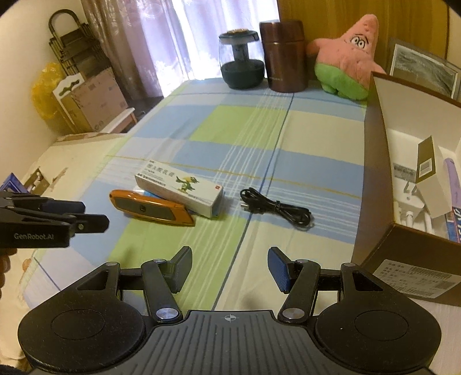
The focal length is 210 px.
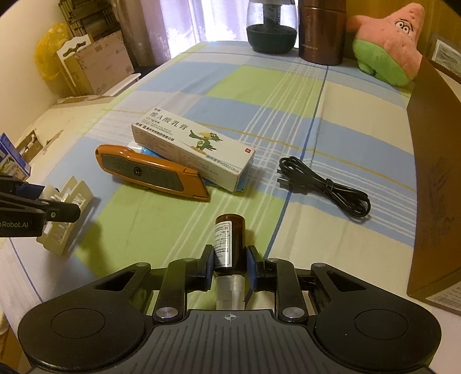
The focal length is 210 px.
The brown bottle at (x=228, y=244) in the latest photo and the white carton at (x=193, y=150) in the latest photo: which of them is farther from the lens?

I'd go with the white carton.

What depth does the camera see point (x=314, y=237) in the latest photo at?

Depth: 6.8 inches.

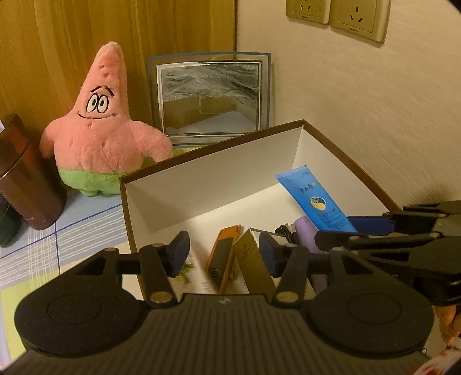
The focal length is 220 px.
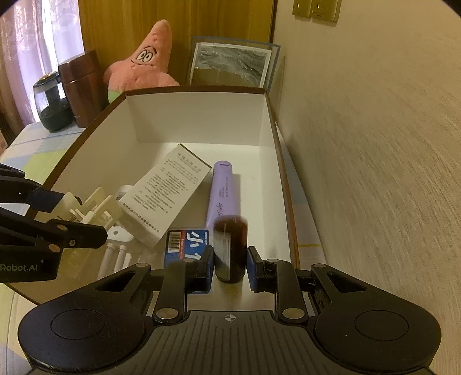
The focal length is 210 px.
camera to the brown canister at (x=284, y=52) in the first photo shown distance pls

16.3 inches.

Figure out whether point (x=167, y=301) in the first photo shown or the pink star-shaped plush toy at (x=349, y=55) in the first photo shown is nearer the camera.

Point (x=167, y=301) in the first photo shown.

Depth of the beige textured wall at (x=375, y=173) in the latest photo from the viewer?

Close to 6.6 inches.

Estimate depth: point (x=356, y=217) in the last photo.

It's about 7.9 inches away.

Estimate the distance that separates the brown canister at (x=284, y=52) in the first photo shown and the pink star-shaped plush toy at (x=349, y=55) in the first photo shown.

Around 6.1 inches.

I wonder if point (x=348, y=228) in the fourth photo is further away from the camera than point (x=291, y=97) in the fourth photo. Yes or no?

No.

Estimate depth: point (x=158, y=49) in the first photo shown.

Approximately 54.0 inches.

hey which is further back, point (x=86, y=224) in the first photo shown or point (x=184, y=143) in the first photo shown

I'd go with point (x=184, y=143) in the first photo shown.

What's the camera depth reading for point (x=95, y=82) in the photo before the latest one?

Somewhere near 10.1 inches.

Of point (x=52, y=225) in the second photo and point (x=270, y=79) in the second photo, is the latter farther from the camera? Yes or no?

Yes.

